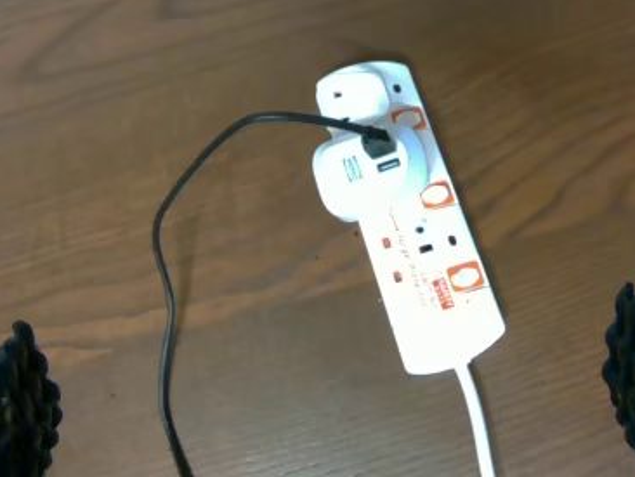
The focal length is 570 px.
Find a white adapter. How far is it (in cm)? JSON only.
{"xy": [382, 179], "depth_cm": 33.6}
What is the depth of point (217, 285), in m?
0.40
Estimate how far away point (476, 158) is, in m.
0.39
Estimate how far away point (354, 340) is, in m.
0.37
